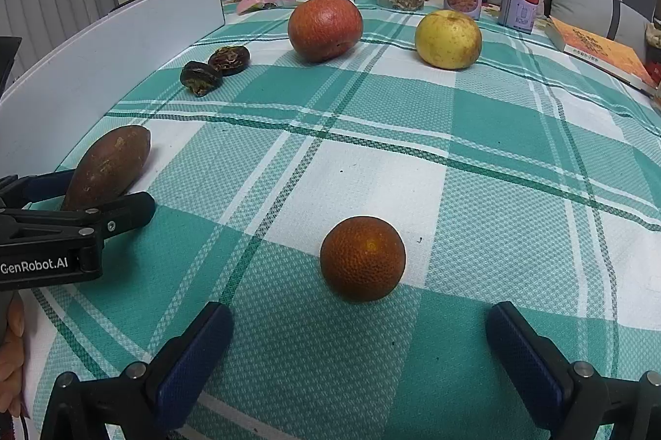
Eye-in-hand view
If this image loads line by line from the top down, which of the small round brown fruit at (362, 253) or the sweet potato appears on screen first?
Answer: the sweet potato
Suppose a sheet of paper hides the photo's left half. Would most of the sweet potato be hidden?
Answer: yes
Which side of the yellow apple at (449, 40), right or left, should a spoon go if it must sit between the yellow apple at (449, 40) and the sweet potato in the picture?
Answer: left
Suppose a radar at the camera lens pinged once. Would the echo off the red apple at (324, 25) arrive after the echo off the small round brown fruit at (362, 253)?
Answer: yes
Turn the picture a quarter turn counterclockwise: would the yellow apple at (449, 40) be above or below the red apple at (324, 25)?
Answer: above
